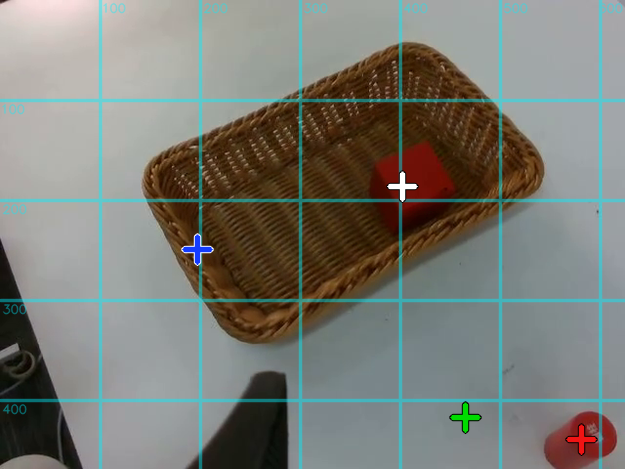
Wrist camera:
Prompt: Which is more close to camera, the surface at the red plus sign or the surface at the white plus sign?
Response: The surface at the red plus sign

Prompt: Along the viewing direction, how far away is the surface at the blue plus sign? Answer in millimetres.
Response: Approx. 466 mm

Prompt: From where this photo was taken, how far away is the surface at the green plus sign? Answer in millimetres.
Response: Approx. 451 mm

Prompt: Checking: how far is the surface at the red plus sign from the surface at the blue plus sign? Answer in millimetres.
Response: Approx. 300 mm

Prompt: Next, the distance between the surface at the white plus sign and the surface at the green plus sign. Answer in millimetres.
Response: Approx. 185 mm

